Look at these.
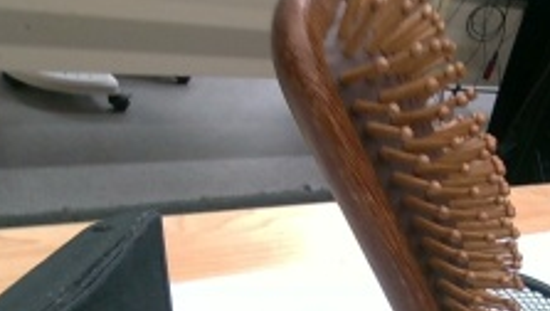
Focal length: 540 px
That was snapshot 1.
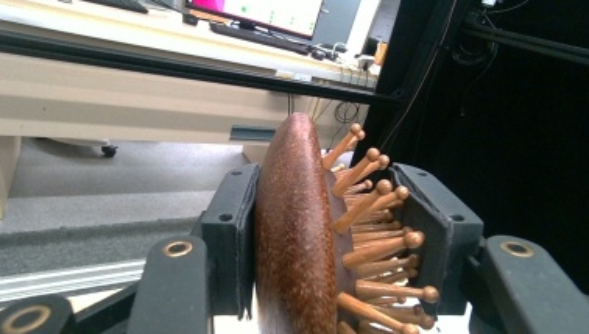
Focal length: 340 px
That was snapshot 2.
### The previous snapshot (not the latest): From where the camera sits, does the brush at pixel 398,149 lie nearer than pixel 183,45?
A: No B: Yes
B: Yes

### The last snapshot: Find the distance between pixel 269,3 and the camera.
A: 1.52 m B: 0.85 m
A: 1.52 m

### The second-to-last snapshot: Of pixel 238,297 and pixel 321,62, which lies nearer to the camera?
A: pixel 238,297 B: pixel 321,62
B: pixel 321,62

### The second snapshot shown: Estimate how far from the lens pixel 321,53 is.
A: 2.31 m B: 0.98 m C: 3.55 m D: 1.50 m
D: 1.50 m

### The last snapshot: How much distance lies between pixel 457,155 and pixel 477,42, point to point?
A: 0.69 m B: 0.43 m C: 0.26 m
B: 0.43 m

